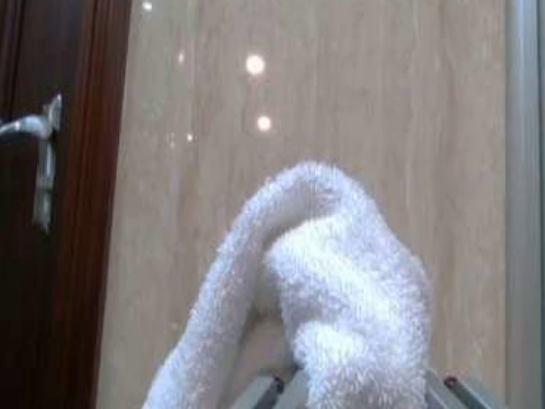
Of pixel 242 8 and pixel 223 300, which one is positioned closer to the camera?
pixel 223 300

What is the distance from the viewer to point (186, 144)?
63.5 cm

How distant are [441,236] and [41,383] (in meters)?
0.512

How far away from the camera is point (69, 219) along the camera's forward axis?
1.980 feet

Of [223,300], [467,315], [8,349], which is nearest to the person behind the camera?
[223,300]

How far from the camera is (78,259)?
59.5cm

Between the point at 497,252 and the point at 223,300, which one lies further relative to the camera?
the point at 497,252

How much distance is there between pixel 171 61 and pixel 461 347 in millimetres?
478

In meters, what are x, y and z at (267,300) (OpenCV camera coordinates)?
(-0.002, 0.029, 0.189)

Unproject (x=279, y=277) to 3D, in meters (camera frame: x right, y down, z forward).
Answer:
(0.003, 0.021, 0.182)

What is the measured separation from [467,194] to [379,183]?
124 mm

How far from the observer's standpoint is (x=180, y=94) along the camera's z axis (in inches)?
25.34

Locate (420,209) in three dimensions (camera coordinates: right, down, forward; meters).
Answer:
(0.201, 0.005, 0.623)

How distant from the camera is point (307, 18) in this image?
657 mm

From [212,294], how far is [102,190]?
1.483ft

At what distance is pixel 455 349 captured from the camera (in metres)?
0.599

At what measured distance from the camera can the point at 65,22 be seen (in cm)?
76.1

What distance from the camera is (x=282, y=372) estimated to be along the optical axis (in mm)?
185

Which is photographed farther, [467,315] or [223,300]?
[467,315]

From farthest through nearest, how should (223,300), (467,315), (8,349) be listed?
(8,349) > (467,315) > (223,300)

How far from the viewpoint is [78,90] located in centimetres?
62.9

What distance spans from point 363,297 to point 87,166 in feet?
1.700

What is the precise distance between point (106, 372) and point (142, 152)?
20.9 cm
